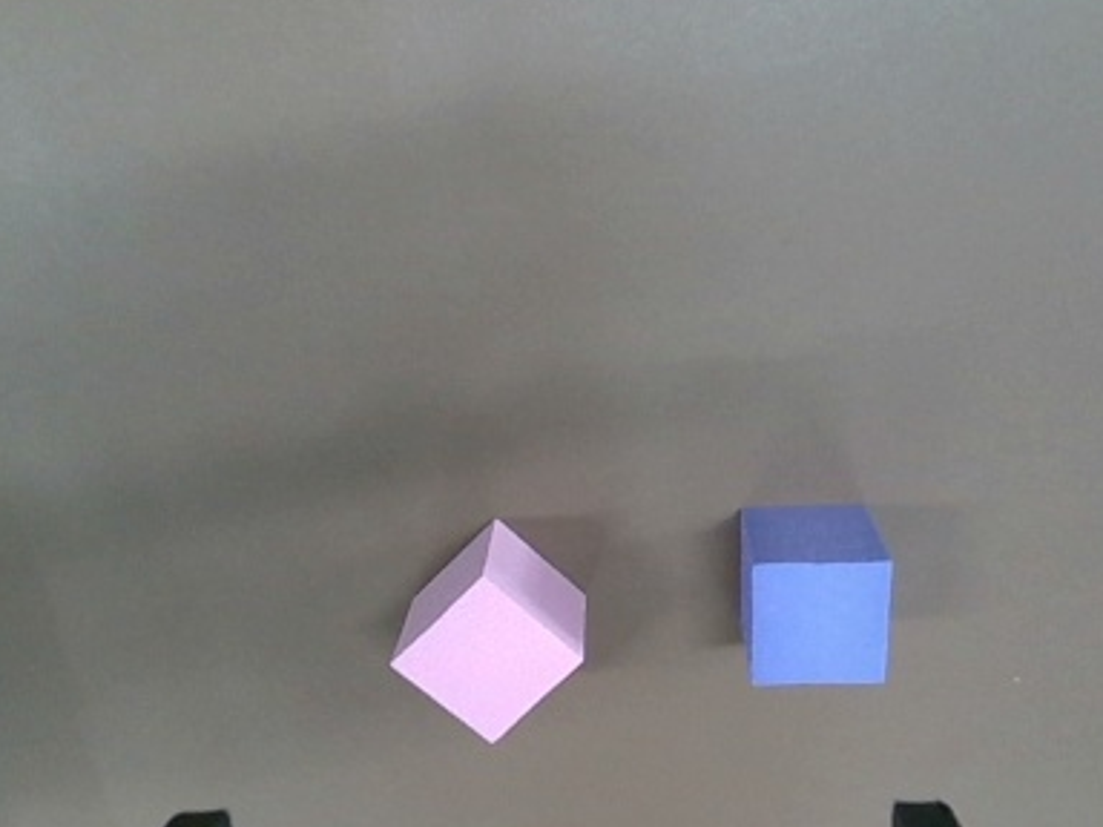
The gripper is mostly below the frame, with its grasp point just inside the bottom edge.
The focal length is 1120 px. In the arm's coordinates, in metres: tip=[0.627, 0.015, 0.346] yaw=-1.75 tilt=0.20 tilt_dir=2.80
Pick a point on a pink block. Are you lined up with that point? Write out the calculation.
Pink block: at (495, 624)
Spot straight below the gripper: (630, 315)
Error right in the image: about -0.058 m
Error up in the image: about -0.121 m
Image right, in the arm's axes = (cos(yaw), sin(yaw)) = (cos(-1.75), sin(-1.75)) = (-0.178, -0.984)
Image up, in the arm's axes = (-sin(yaw), cos(yaw)) = (0.984, -0.178)
Move = error right * image right + error up * image up = -0.058 * (-0.178, -0.984) + (-0.121) * (0.984, -0.178) = (-0.109, 0.079) m
New position = tip + move = (0.627, 0.015) + (-0.109, 0.079) = (0.518, 0.094) m
Length of the move = sqrt((-0.109)^2 + 0.079^2) = 0.135 m
Lined up (within 0.02 m)? 0.135 >= 0.02, so no
